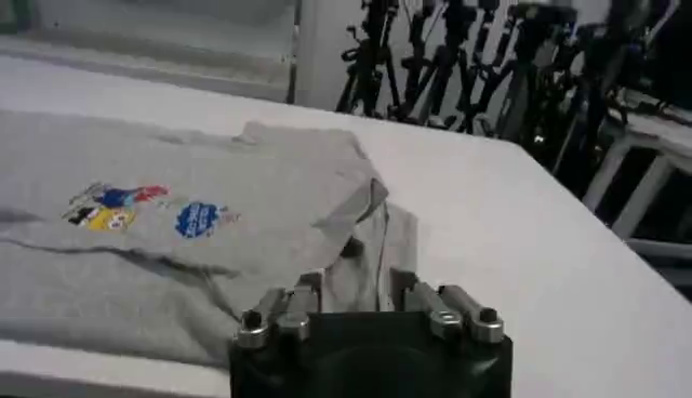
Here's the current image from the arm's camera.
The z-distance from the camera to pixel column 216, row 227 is 33.1 cm.
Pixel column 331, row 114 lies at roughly 69.7 cm from the camera.
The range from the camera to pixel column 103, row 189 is 35.4 cm.
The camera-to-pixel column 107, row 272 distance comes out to 26.7 cm.
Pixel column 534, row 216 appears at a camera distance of 46.2 cm.
